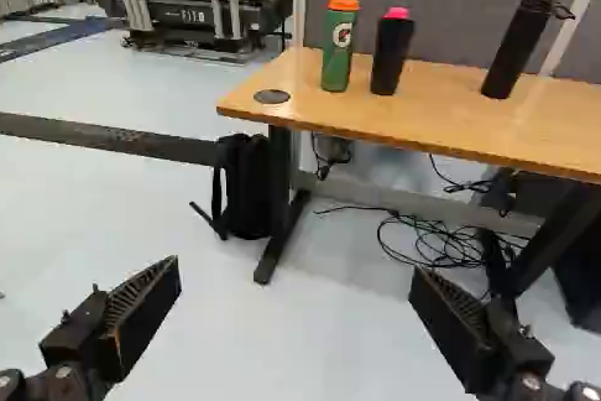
> Look at the backpack at (249, 188): is the black tumbler to its left or its right in the photo?
right
> In comparison with the tall black bottle at (516, 45), is the black tumbler positioned left or right in the photo?
left
> Toward which side of the frame must the tall black bottle at (516, 45) be moved to get to the green bottle at (338, 48)? Say left or right.
left
> is the backpack at (249, 188) farther from the camera than the green bottle at (338, 48) or closer? one word please
farther
> With the green bottle at (338, 48) as the reference, is the backpack at (249, 188) down or up on screen?
down
> Is the black tumbler thinner than 5.9 centimeters across? True or false?
false
> The backpack at (249, 188) is the target. Does the tall black bottle at (516, 45) need to go farther from the camera or closer to it to reach it? Answer with one word.
farther
> Which way in the image, up or down, should the robot move the tall black bottle at (516, 45) to put it at the backpack at (249, 188)?
down
